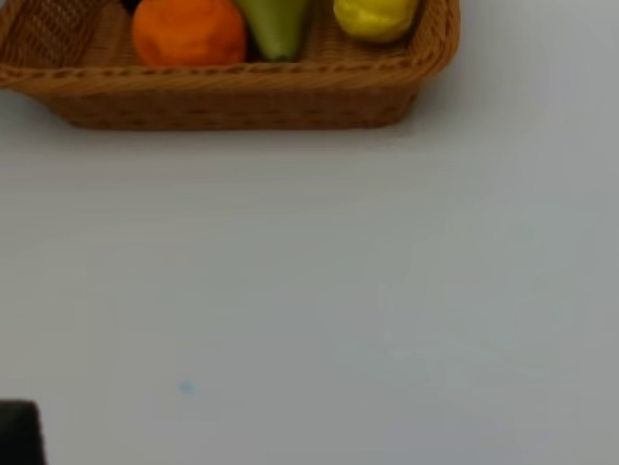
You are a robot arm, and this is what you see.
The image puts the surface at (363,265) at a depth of 47.8 cm.
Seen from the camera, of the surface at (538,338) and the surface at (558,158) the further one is the surface at (558,158).
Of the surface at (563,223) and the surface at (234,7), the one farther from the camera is the surface at (234,7).
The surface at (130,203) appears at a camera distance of 52.9 cm.
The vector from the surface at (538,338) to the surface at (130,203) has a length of 25.9 cm.
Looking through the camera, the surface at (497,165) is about 51.9 cm away.
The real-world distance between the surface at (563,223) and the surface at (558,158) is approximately 5.4 cm.
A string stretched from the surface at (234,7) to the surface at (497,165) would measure 20.3 cm.
